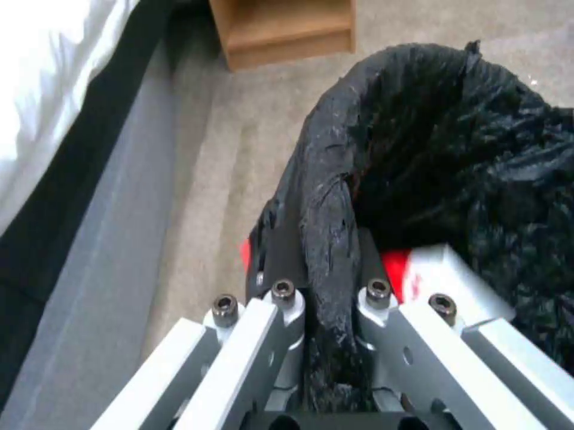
Please compare the spot at pixel column 445, row 21 and the spot at pixel column 58, row 193 and say which is nearer to the camera. Return JSON. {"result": "spot at pixel column 58, row 193"}
I need to know: is the spot at pixel column 110, row 344 over 100 cm from the camera? Return JSON. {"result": false}
What's the range from the camera to the spot at pixel column 354, row 93 in cm? Return JSON. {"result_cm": 14.4}
From where this photo was taken, how far away is the spot at pixel column 124, row 244 in cm? Return JSON. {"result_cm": 53.0}
If you stretched a string from the spot at pixel column 354, row 93 straight to the spot at pixel column 58, row 193, how long would it be in cm? Return JSON. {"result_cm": 46.3}
What depth does the camera see the spot at pixel column 23, row 367 at in cm? Return JSON. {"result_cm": 37.6}
How far is the spot at pixel column 445, row 21 located from the spot at pixel column 23, row 367 in cm? Return JSON. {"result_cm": 109.1}
Roughly how far is the spot at pixel column 546, row 87 from the spot at pixel column 124, row 244 in the actual scene in cm? Return JSON. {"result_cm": 93.5}
